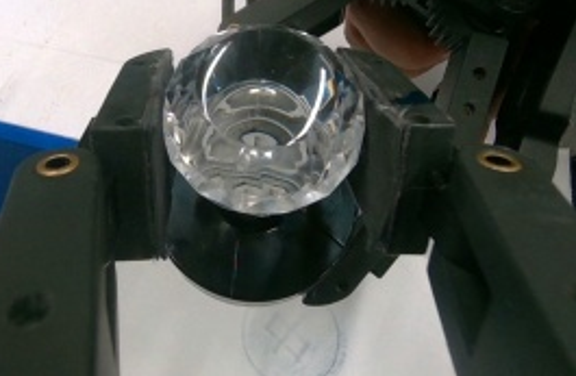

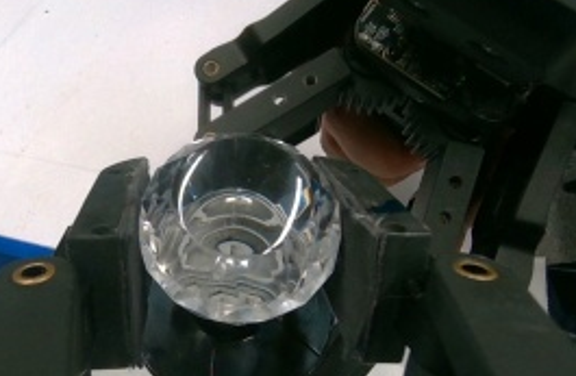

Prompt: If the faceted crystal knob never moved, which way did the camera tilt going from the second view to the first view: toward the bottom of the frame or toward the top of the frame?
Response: Toward the bottom of the frame

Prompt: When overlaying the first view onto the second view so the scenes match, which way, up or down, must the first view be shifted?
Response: Down

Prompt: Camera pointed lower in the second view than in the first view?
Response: No

